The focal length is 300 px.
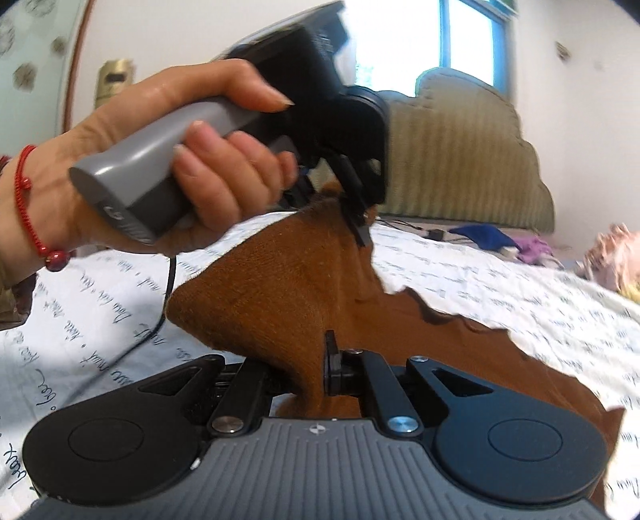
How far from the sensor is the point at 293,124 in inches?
6.21

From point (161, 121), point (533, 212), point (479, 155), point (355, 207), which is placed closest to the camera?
point (161, 121)

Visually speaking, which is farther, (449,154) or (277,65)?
(449,154)

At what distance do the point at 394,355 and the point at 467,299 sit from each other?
0.722 feet

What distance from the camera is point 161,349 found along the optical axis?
26.7 centimetres

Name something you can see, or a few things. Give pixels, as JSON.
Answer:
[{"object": "black cable", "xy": [169, 291]}]

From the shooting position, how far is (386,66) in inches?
42.61

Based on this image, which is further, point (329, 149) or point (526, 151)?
point (526, 151)

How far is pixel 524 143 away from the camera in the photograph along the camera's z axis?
1.337 meters

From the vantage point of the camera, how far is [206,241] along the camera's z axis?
0.448ft

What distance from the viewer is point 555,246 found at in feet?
4.146

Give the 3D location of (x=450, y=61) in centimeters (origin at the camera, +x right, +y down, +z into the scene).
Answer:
(67.5, -103.5, 111.9)

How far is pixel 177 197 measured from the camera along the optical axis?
112 mm

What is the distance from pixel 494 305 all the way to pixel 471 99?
1240mm

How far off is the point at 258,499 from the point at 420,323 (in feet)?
1.149

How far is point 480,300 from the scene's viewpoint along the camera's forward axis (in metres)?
0.433

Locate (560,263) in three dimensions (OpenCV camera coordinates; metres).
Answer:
(0.884, -0.013, 0.811)

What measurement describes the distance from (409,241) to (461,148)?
0.910 metres
